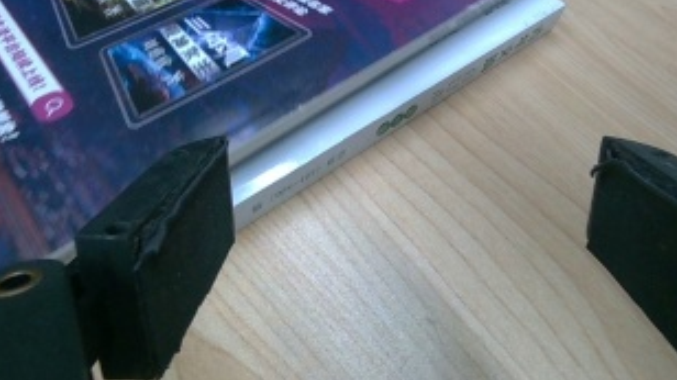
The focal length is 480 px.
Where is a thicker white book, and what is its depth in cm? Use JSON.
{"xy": [423, 99], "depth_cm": 19.3}
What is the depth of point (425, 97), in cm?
19.4
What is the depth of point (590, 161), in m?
0.192
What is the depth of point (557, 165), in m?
0.189
